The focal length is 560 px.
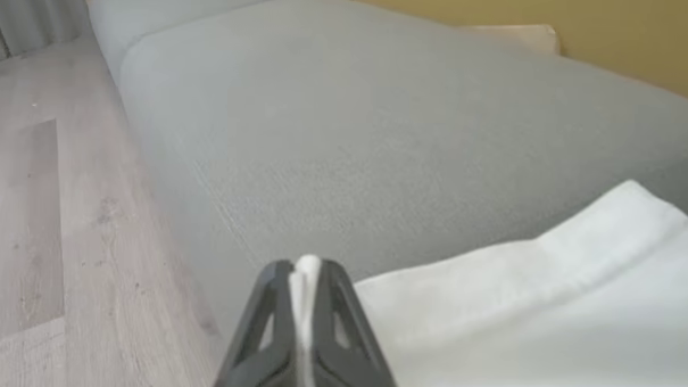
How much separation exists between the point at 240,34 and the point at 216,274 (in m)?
0.612

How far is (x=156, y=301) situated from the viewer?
990 millimetres

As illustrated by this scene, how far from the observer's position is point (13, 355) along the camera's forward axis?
91.0cm

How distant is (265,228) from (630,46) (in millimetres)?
556

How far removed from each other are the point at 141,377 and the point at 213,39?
0.633m

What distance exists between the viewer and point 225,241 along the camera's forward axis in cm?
56.2

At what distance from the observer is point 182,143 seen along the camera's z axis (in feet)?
2.477

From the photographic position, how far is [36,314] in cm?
99.7

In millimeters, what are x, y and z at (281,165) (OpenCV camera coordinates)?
(-69, -30, 607)

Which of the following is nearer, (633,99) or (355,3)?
(633,99)

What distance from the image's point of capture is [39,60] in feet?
9.040

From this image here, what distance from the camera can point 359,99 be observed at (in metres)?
0.703

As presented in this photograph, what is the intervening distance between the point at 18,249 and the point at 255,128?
0.846 m

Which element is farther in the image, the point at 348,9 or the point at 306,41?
the point at 348,9

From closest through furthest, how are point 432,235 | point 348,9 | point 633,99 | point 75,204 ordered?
1. point 432,235
2. point 633,99
3. point 348,9
4. point 75,204

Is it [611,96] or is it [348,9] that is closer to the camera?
[611,96]

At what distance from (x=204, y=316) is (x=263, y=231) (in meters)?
0.472

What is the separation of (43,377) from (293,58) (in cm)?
65.9

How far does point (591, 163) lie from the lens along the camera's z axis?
0.550 metres

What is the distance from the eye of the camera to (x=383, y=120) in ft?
2.124

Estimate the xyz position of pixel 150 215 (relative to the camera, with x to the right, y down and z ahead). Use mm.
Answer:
(-449, 51, 1260)

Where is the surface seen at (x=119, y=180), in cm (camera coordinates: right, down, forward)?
(-59.6, -3.6, 144.3)

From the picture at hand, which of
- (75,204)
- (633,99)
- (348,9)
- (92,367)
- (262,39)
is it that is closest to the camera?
(633,99)
